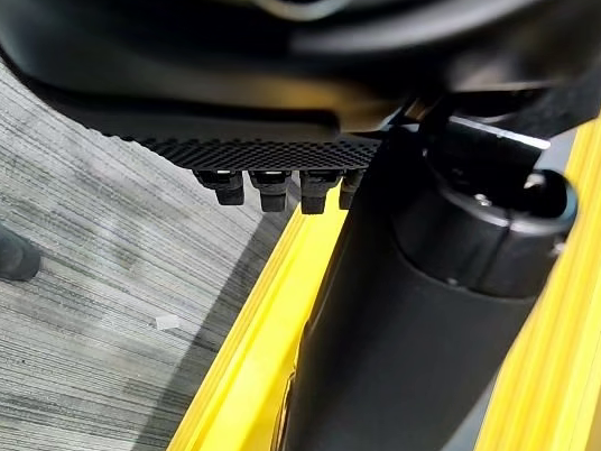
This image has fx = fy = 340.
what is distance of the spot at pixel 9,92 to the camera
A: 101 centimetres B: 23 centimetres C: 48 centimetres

C

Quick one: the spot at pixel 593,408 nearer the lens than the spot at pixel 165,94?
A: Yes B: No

B

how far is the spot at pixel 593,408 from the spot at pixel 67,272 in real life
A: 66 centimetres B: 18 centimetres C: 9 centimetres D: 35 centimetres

A

